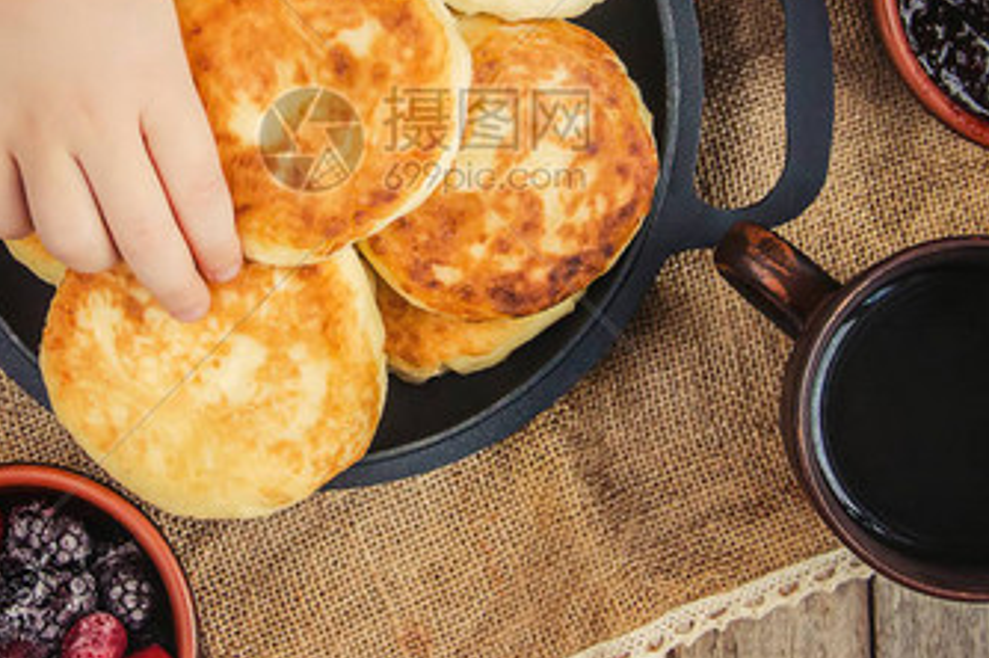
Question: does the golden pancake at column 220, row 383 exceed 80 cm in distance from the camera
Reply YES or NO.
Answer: NO

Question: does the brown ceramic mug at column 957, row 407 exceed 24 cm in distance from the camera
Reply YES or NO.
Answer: YES

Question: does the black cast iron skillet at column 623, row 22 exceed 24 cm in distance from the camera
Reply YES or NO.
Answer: YES

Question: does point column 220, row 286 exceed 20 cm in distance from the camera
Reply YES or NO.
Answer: YES

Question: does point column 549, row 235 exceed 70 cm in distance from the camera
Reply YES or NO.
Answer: NO

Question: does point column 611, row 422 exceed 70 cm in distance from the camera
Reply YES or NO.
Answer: NO

